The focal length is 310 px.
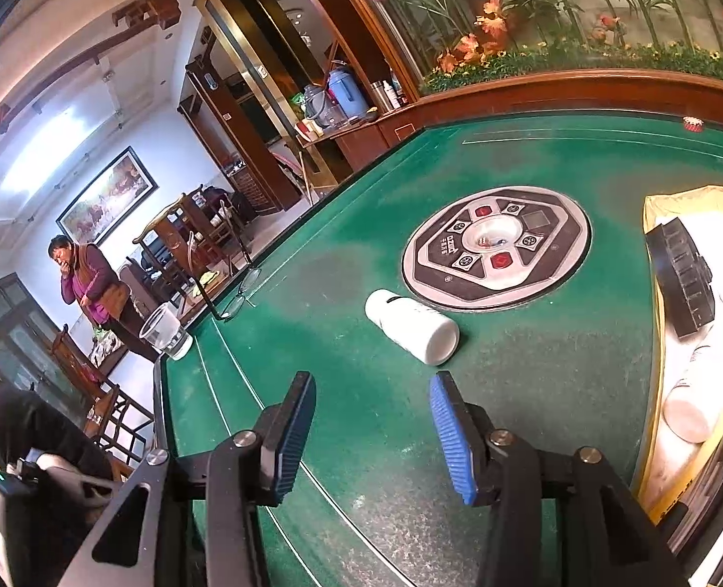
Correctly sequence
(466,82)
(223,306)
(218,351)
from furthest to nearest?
(466,82), (223,306), (218,351)

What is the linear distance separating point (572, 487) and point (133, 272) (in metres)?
4.803

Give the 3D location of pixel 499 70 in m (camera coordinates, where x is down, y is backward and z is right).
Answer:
(-0.946, -0.951, 0.570)

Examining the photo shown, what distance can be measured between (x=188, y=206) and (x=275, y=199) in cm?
207.8

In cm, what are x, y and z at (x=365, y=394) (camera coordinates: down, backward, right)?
(7.5, -22.1, 0.3)

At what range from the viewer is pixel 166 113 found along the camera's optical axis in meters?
3.586

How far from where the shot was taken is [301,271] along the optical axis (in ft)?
1.409

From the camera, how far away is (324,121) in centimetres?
177.0

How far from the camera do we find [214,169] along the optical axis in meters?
4.228

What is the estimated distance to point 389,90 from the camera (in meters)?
1.396

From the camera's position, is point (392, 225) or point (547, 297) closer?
point (547, 297)

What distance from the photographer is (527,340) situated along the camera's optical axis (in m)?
0.184

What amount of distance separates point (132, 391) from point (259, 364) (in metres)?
3.107

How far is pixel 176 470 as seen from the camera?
0.209ft

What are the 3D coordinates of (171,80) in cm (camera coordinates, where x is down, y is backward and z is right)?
(-322.7, -316.0, -292.0)

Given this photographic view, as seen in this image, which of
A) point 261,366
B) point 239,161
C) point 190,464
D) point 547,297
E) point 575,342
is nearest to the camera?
point 190,464

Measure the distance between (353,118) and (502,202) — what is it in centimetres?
164.6

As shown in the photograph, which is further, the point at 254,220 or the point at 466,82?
the point at 254,220

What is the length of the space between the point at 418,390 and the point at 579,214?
0.736ft

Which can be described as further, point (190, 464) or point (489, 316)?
point (489, 316)

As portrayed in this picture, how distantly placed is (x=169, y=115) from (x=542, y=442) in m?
5.584

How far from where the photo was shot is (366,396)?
0.219m

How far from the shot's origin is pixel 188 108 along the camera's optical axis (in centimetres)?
361.1
